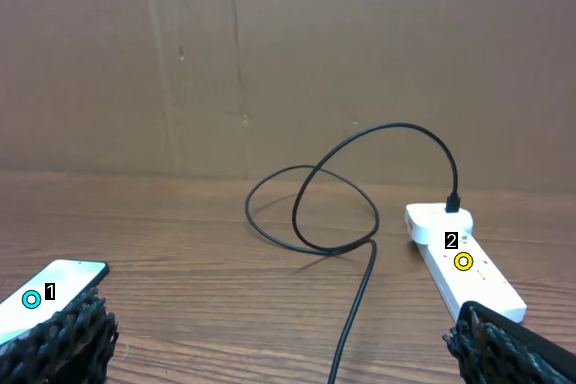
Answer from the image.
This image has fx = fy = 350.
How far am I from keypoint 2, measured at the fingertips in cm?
about 34 centimetres
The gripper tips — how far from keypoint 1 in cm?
about 39 centimetres
